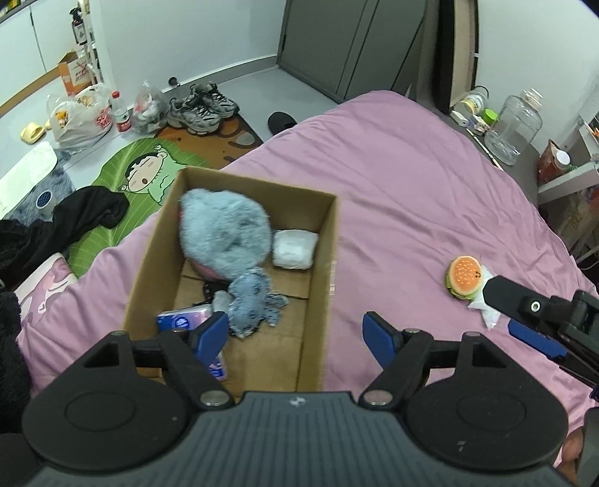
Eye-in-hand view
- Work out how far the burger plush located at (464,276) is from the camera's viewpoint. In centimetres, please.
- 30 centimeters
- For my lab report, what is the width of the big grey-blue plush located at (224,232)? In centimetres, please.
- 8 centimeters
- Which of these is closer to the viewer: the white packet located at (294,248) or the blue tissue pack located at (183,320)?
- The blue tissue pack
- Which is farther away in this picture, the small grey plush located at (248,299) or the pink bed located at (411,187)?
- The pink bed
